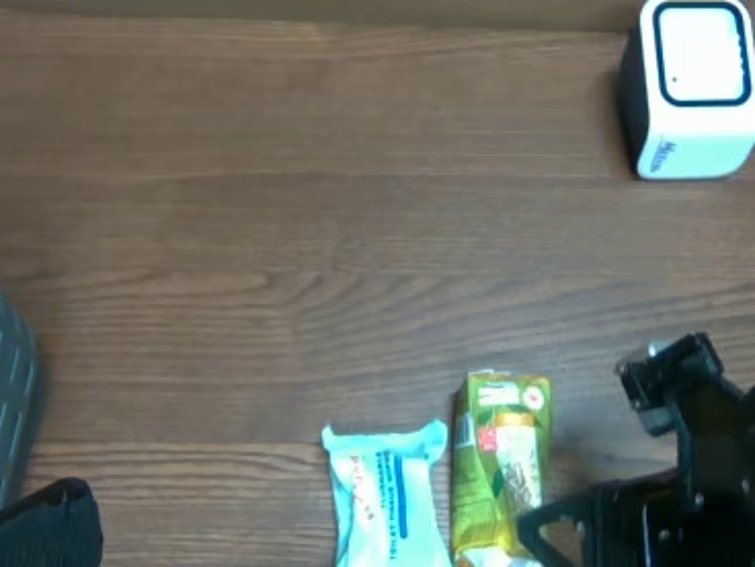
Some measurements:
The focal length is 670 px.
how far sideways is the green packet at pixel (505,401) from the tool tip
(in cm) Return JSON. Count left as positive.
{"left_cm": -4.0}
